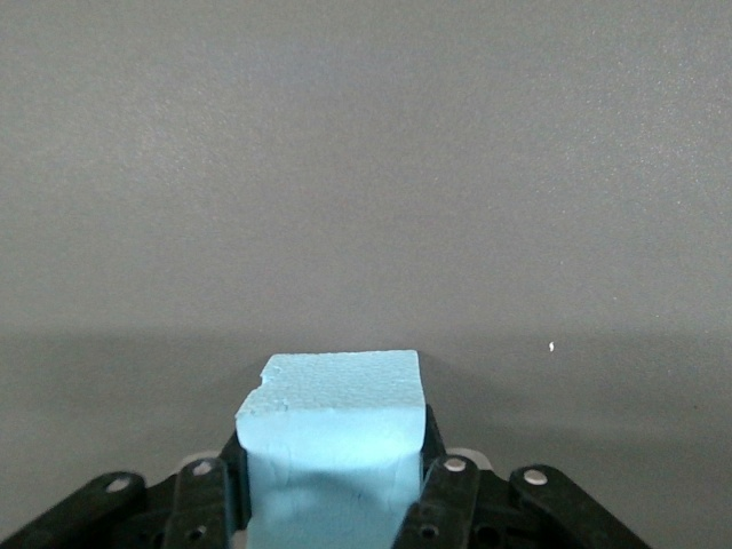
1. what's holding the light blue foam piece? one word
Gripper
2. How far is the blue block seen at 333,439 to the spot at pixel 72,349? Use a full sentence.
The straight-line distance between the blue block seen at 333,439 and the spot at pixel 72,349 is 12.6 cm.
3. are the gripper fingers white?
No, they're black.
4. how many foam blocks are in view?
There is one foam block.
